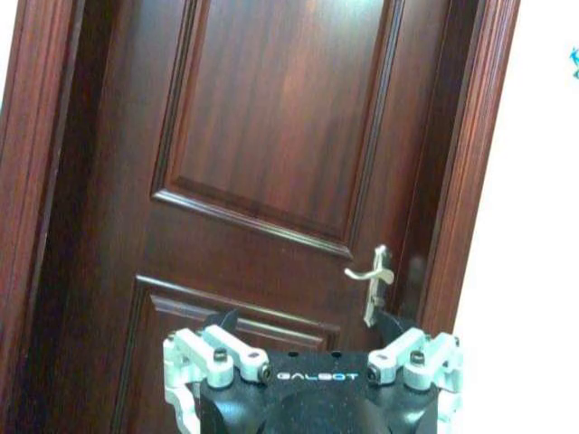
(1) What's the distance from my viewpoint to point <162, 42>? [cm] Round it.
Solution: 61 cm
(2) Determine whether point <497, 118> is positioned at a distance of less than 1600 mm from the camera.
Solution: Yes
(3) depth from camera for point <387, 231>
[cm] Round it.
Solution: 73 cm
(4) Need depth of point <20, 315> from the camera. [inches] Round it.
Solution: 20 in
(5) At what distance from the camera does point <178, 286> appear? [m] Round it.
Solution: 0.65 m
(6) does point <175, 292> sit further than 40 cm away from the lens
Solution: Yes
